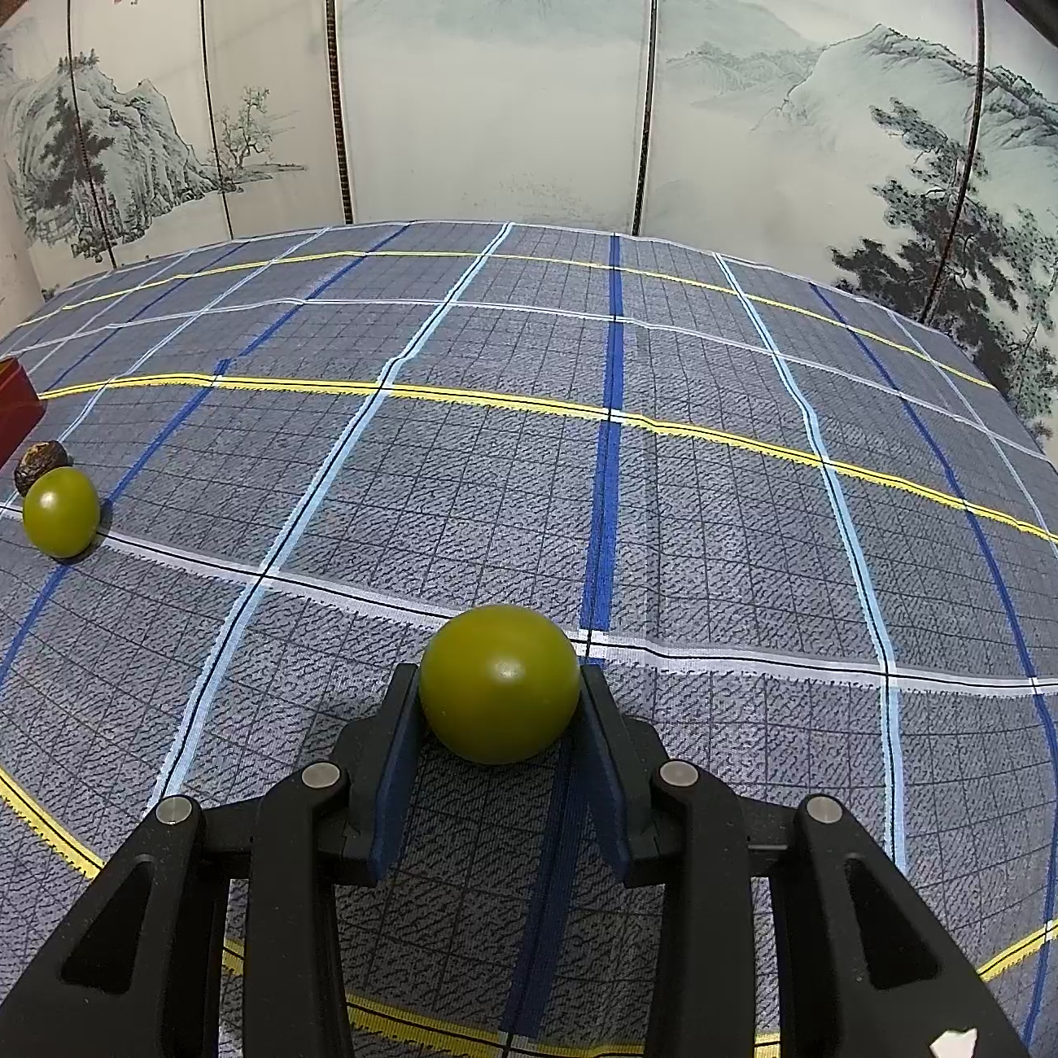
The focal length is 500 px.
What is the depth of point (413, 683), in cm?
10.7
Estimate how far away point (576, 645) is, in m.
0.137
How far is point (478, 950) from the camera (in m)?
0.086
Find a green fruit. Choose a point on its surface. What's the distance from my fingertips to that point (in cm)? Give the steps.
Where the fingertips would meet: at (497, 689), depth ≈ 12.9 cm
Green fruit: at (500, 674), depth ≈ 9.6 cm
Forward = object depth - fingertip depth = 9.6 - 12.9 = -3.3 cm
Right of the fingertips ≈ 0.0 cm
Down from the fingertips ≈ -1.3 cm
Total distance = sqrt(forward^2 + right^2 + down^2) = sqrt((-3.3)^2 + 0.0^2 + (-1.3)^2) = 3.5 cm
